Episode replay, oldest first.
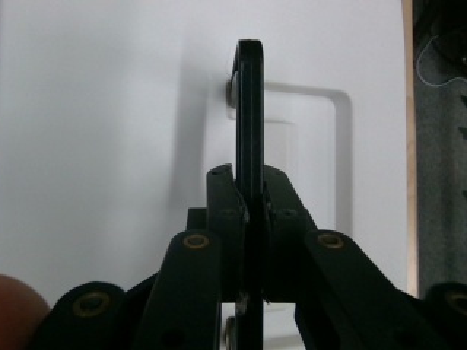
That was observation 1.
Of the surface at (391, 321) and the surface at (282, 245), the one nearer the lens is the surface at (391, 321).
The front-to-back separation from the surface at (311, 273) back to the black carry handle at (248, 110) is 0.021 m.
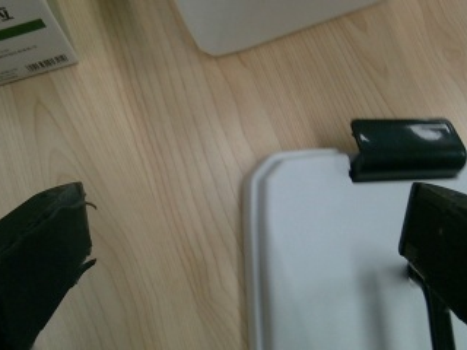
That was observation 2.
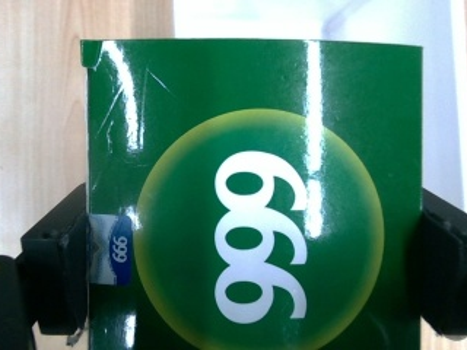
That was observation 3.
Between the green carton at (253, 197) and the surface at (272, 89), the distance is 0.025 m.
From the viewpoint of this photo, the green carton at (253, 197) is 0.074 m away.
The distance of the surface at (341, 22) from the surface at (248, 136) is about 0.316 m.
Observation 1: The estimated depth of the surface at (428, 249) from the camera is 1.181 m.
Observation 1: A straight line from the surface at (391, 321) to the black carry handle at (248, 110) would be 0.060 m long.
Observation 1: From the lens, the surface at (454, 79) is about 1.276 m away.
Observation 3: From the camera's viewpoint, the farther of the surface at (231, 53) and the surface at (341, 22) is the surface at (341, 22).
